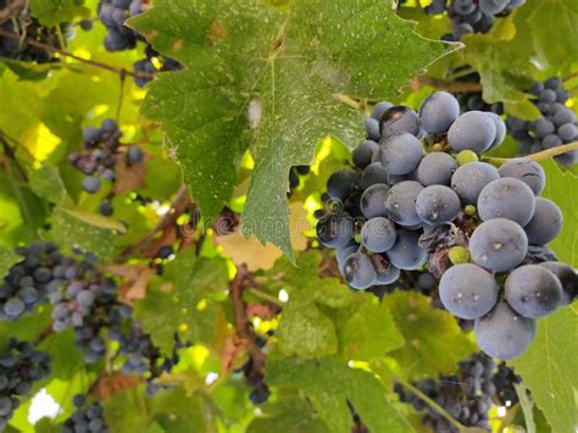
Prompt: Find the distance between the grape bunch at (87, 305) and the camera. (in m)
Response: 1.090

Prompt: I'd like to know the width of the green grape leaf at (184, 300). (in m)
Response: 0.113

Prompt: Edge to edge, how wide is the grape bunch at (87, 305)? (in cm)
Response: 7.3

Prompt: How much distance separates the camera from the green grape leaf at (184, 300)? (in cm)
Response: 110.5

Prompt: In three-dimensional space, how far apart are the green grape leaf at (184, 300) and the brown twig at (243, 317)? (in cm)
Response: 6.9

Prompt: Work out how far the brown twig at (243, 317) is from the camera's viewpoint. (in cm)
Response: 112.5

